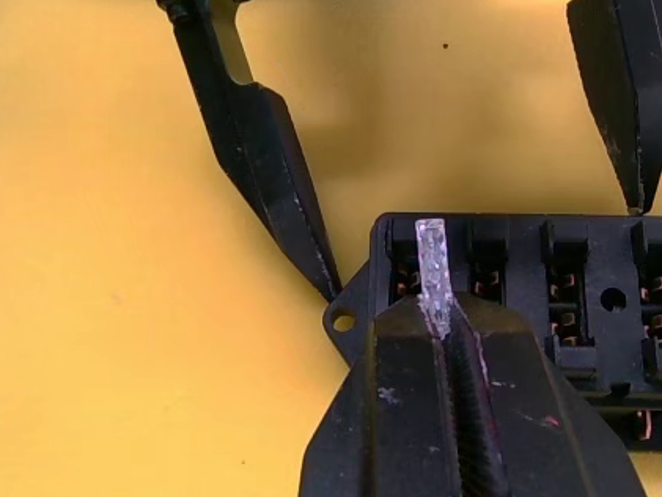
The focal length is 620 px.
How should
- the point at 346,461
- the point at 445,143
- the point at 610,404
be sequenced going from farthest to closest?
the point at 445,143 → the point at 610,404 → the point at 346,461

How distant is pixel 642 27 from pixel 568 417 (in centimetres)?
9.9

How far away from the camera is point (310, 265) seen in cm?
14.3

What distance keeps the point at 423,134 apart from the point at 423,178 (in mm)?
13

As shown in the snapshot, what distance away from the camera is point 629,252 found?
0.13m

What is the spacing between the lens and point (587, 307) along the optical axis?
124 mm

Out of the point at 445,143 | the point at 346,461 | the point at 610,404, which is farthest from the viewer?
the point at 445,143

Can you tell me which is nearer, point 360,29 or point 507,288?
point 507,288

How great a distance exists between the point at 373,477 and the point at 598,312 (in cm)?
8.2

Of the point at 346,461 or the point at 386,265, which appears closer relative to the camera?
the point at 346,461

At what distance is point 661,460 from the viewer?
0.13 m

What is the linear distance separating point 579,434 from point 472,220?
73 millimetres

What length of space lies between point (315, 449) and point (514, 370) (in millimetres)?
24

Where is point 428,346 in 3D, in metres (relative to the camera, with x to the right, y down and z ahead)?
(0.012, 0.012, 0.074)

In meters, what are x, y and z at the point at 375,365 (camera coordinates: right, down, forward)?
(0.005, 0.014, 0.071)

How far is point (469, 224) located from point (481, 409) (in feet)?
0.23

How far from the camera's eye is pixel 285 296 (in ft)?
0.50

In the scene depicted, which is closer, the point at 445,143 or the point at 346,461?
the point at 346,461

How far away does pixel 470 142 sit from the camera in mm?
162

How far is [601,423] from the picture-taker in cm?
6.3

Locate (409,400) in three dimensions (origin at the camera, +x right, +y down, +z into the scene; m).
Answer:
(0.009, 0.017, 0.066)

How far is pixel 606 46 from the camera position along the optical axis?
0.13 meters

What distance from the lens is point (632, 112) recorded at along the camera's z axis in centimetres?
12.9
